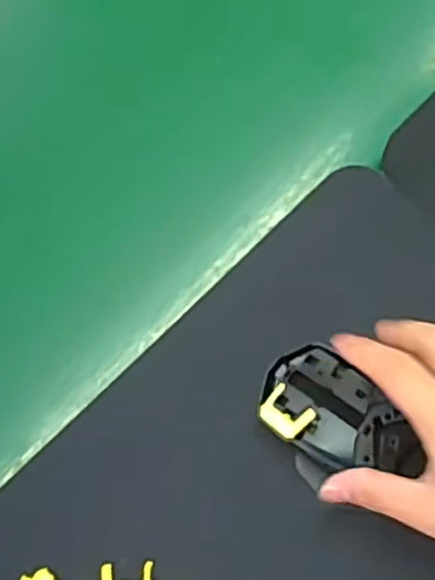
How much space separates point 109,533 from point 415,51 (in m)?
0.606

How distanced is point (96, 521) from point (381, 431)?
18.9cm

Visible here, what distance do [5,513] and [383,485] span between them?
22.8 cm

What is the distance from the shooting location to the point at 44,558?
41.9cm

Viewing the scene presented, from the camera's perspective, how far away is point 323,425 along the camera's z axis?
395 millimetres

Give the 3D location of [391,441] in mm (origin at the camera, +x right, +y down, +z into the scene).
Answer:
(97, 85, 382)

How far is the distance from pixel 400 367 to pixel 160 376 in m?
0.161

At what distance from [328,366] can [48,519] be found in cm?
19.8

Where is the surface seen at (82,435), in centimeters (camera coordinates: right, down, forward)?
(-8.5, 9.2, 43.1)

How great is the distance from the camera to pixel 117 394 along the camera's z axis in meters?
0.436

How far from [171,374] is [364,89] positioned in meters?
0.485

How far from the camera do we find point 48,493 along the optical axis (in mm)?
424

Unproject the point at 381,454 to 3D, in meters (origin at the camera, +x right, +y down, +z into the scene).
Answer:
(0.092, 0.093, 0.383)

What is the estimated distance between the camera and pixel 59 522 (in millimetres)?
425

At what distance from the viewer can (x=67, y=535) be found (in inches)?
16.77

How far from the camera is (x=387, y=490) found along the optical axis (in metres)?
0.343

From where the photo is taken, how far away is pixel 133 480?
442mm

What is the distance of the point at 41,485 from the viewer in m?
0.423
